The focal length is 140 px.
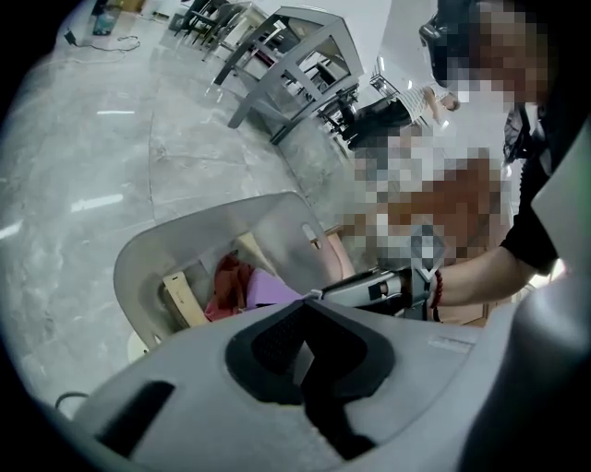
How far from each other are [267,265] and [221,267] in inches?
5.67

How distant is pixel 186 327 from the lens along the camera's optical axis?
0.695ft

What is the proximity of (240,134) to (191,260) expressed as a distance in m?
0.715

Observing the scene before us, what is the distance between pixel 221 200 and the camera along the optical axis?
423 millimetres

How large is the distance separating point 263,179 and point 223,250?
421 mm

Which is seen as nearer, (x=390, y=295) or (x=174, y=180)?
(x=390, y=295)

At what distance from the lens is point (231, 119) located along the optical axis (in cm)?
56.6

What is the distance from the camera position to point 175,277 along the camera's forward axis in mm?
240

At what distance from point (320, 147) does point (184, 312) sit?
0.969 meters

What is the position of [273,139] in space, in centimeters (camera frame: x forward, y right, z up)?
(85.6, -18.9, 64.5)

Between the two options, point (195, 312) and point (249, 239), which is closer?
point (195, 312)

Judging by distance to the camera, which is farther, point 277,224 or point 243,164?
point 243,164

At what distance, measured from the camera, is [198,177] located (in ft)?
1.252

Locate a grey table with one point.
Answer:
[296, 46]

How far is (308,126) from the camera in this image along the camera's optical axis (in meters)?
0.781

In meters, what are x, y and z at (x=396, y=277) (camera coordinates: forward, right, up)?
(0.156, 0.124, -0.059)

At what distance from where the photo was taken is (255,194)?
0.561 metres

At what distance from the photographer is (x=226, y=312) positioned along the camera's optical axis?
26.4 cm
